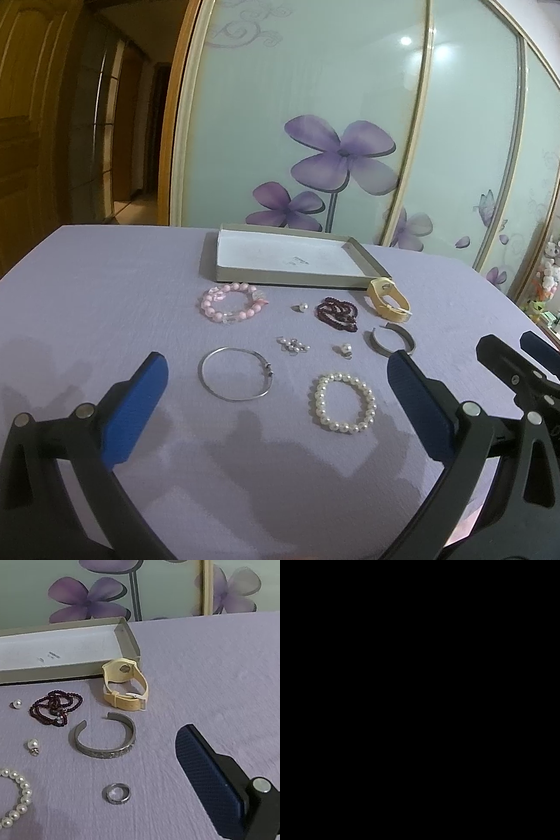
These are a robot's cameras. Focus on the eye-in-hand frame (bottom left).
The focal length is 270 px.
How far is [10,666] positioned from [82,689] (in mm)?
151

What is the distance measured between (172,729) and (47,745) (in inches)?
5.46

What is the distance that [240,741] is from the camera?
0.287 meters

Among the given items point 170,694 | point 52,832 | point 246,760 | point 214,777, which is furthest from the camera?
point 170,694

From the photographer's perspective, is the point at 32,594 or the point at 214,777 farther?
the point at 32,594

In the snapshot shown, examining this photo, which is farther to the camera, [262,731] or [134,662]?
[134,662]

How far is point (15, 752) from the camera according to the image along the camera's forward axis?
10.50 inches

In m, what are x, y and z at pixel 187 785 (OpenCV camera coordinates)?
(0.048, 0.080, 0.243)

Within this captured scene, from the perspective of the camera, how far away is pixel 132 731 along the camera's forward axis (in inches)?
11.93

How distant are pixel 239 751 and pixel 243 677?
152mm

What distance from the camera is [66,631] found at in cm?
52.6

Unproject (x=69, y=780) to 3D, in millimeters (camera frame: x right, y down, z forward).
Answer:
(-63, 77, 244)

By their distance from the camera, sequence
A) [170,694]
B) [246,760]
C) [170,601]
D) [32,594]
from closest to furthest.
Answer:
[246,760], [170,694], [32,594], [170,601]

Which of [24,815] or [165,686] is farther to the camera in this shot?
[165,686]

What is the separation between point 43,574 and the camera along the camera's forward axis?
2.507 feet

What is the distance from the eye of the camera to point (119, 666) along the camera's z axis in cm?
36.3

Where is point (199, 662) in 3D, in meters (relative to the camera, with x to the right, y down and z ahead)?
(0.098, -0.057, 0.433)

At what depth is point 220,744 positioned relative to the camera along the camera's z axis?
11.21 inches

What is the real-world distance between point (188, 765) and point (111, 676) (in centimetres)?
27.6

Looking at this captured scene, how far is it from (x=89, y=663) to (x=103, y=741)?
13.4cm

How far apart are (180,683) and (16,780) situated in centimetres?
24.8

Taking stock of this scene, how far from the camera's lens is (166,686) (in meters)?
0.379

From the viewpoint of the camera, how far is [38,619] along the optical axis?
0.848 metres
